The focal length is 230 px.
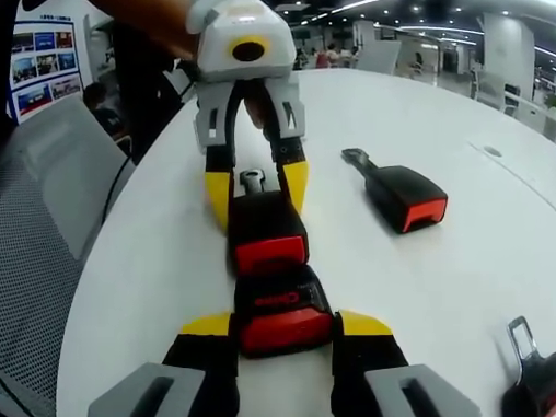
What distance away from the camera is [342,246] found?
0.554 ft

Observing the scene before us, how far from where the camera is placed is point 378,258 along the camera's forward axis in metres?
0.154

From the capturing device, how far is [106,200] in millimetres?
280

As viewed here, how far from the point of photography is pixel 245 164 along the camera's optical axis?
30.5 cm

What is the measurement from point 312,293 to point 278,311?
20mm

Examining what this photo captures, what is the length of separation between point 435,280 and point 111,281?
0.862 ft

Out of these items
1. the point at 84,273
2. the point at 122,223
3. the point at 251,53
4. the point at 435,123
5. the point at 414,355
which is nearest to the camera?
the point at 414,355

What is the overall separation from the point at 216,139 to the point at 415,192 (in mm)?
169

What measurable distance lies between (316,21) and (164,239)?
21.875 ft

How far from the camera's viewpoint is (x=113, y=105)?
1.463 m

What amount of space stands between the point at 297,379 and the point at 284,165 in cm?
15.4

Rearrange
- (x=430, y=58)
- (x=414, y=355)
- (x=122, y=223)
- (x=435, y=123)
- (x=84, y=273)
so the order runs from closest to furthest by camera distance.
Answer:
(x=414, y=355) < (x=84, y=273) < (x=122, y=223) < (x=435, y=123) < (x=430, y=58)

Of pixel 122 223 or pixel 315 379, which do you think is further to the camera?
pixel 122 223

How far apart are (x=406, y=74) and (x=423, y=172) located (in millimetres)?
5386

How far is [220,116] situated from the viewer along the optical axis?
0.180 meters

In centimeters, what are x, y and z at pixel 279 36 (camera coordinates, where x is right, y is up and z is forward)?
(0.1, 11.5, 12.3)

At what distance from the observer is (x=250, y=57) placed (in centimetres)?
13.7

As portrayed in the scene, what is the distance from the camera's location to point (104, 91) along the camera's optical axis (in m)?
1.381

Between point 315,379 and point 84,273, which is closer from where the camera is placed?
point 315,379

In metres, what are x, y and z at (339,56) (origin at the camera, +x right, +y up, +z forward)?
(1.295, 3.209, 3.984)

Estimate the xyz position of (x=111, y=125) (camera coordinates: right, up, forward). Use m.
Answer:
(-1.393, 0.713, 1.479)

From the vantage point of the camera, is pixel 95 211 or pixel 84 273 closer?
pixel 84 273

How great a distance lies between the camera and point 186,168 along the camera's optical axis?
332 mm
